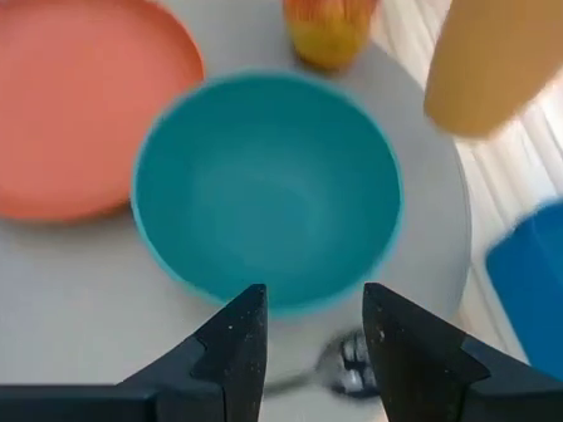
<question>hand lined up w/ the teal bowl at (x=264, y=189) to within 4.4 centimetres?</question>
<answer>yes</answer>
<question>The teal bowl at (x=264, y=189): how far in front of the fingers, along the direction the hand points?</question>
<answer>Counting only the direction the gripper points, the teal bowl at (x=264, y=189) is ahead of the jaw tips by 17.7 centimetres.</answer>
